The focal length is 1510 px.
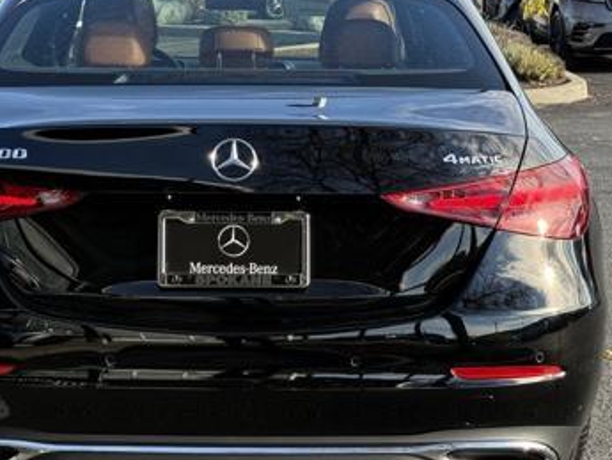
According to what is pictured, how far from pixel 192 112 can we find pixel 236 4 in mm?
1419

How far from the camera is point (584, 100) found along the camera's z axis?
16213mm

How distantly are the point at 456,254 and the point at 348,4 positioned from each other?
137 centimetres

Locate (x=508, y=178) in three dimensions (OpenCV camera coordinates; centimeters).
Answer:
(51, -13, 386)

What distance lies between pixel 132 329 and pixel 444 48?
1543mm

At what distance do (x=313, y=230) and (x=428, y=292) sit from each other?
1.08 ft

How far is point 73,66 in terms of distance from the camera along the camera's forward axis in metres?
4.59

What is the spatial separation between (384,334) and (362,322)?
0.06 m

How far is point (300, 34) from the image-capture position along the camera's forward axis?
542 centimetres

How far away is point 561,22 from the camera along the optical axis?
19.5 meters

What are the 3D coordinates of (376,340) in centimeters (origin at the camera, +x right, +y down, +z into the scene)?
(17, 27, 372)

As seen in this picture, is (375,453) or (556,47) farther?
(556,47)

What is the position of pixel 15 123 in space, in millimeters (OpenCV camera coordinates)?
(-749, -275, 3855)

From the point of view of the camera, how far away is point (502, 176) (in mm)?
3852

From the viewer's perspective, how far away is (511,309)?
381 centimetres

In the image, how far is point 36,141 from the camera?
12.4 feet

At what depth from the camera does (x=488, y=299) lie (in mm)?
3803

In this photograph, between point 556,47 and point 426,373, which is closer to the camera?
point 426,373

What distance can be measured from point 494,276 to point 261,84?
3.10ft

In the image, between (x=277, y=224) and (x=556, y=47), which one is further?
(x=556, y=47)

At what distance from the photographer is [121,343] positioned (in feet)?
12.2
